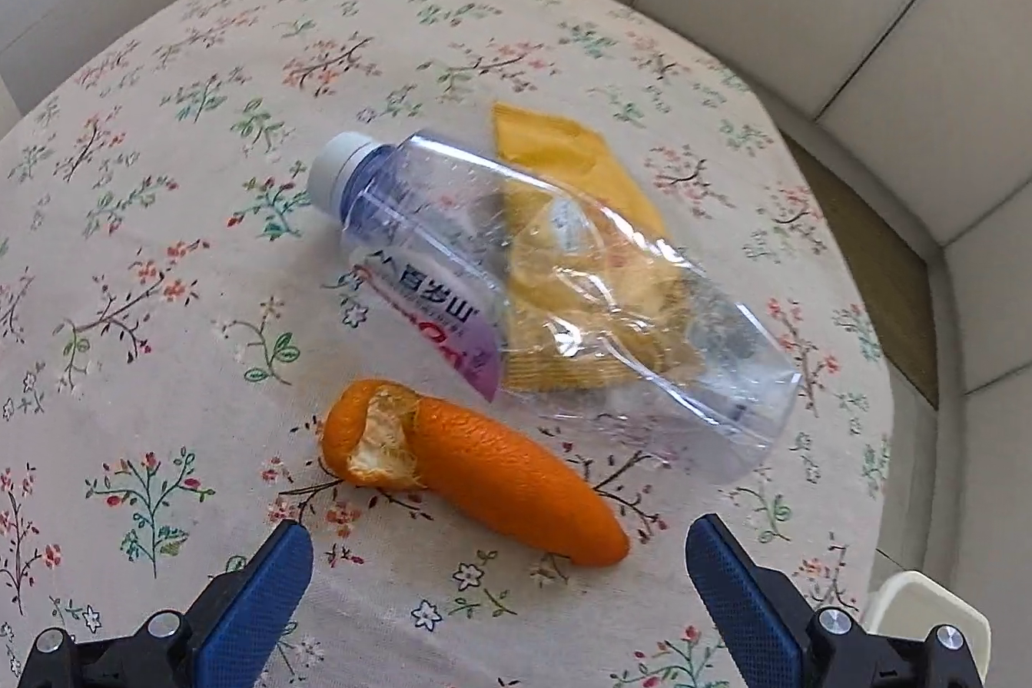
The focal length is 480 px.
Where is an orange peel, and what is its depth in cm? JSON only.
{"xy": [479, 466], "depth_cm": 13.1}
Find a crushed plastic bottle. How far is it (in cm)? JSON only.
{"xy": [548, 317], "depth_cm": 15.0}
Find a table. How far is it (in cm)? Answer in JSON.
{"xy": [125, 209], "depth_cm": 15.9}
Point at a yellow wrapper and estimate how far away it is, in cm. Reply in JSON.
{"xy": [579, 163], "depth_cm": 19.3}
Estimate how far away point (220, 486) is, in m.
0.137
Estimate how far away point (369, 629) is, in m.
0.132
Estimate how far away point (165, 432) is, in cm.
13.7
